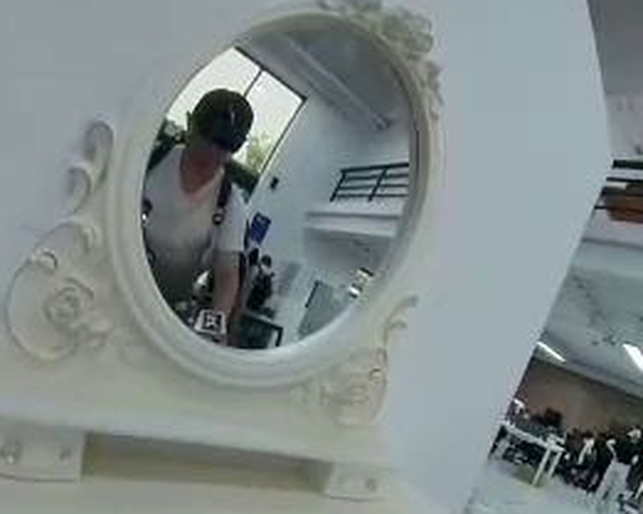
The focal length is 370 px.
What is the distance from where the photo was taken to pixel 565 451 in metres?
3.735

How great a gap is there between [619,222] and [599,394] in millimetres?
2876

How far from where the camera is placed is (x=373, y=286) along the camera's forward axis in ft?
2.498

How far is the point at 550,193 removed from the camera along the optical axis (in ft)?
3.190

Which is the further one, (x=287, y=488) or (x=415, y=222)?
(x=415, y=222)

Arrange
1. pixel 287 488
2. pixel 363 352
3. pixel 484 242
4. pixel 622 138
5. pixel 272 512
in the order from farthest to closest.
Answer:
pixel 622 138 → pixel 484 242 → pixel 363 352 → pixel 287 488 → pixel 272 512

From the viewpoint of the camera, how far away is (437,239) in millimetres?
790

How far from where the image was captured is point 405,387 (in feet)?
2.601

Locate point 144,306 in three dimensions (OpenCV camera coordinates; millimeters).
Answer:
(-252, 57, 560)

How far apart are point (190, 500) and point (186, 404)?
6.14 inches

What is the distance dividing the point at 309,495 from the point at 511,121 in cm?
92.4

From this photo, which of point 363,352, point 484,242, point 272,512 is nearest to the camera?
point 272,512

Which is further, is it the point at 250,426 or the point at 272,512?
the point at 250,426

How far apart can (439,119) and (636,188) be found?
10.490ft

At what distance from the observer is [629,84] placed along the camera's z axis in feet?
10.811

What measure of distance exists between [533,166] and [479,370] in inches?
22.87

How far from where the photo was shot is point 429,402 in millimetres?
836

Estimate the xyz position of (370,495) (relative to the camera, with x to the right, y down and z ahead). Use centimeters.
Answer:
(6.3, 44.1, 61.4)

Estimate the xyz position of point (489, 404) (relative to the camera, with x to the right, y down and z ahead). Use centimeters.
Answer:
(47.7, 42.6, 96.6)

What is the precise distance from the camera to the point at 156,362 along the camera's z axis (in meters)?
0.574

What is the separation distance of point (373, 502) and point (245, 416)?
288 millimetres

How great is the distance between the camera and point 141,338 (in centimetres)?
56.5
